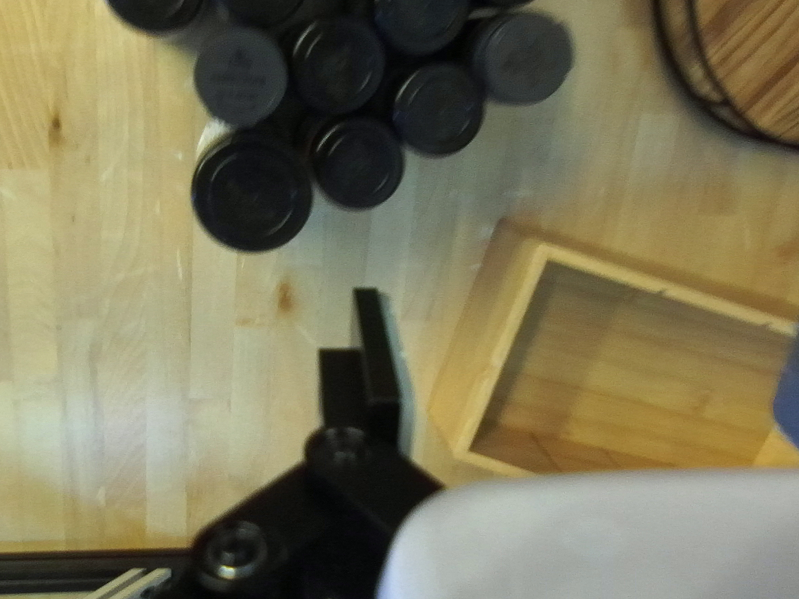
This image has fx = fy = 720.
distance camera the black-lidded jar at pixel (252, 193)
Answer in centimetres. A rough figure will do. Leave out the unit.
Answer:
32
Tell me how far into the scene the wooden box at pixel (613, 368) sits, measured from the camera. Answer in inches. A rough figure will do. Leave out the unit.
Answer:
20
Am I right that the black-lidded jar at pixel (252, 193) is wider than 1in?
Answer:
yes
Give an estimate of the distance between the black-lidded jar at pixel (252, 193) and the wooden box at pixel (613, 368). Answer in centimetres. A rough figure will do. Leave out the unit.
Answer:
32
